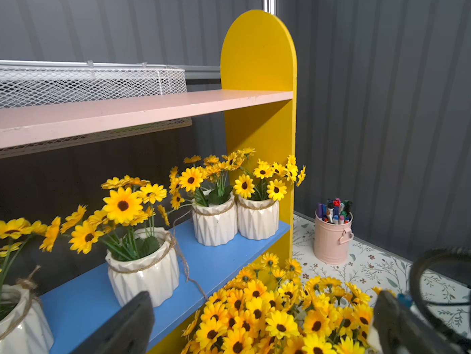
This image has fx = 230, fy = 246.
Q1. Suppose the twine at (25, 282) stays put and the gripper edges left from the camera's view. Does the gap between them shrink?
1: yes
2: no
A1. 1

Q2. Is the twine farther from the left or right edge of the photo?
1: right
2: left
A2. 1

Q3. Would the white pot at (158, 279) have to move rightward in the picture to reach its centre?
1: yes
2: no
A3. 1

